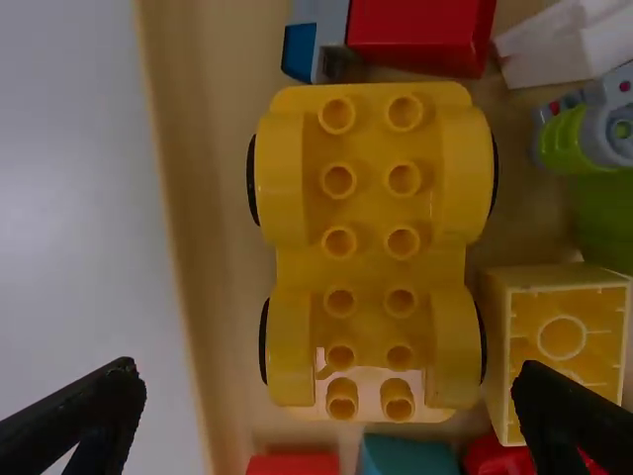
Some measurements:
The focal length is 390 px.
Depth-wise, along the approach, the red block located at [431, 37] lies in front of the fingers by 2.8 centimetres.
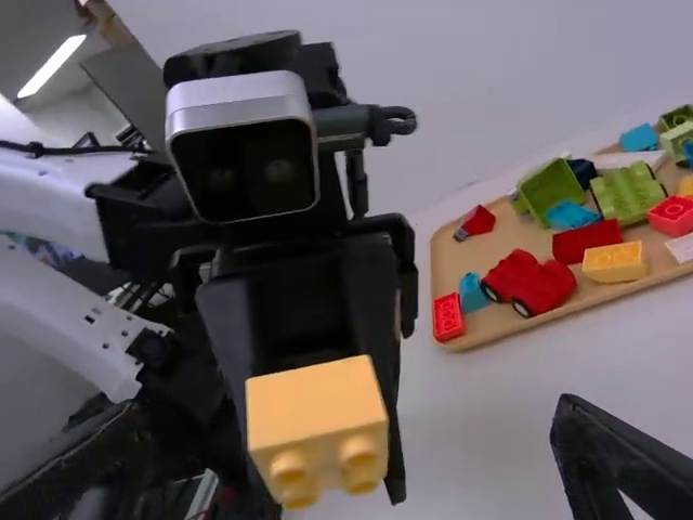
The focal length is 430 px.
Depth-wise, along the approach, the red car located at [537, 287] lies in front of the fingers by 30.1 centimetres.
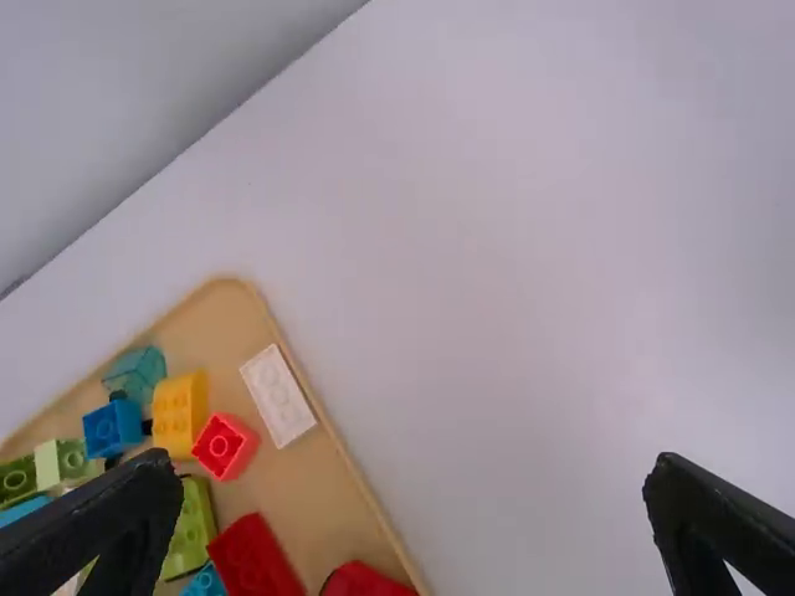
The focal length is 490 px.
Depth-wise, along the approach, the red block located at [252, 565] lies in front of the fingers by 12.3 centimetres.
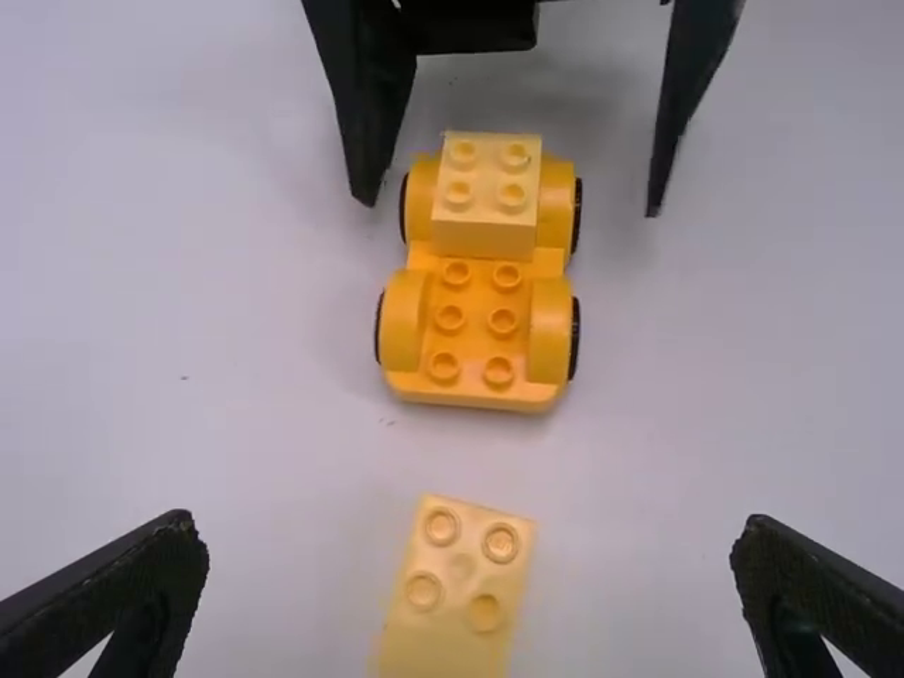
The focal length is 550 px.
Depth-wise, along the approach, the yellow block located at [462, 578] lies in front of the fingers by 2.8 centimetres.
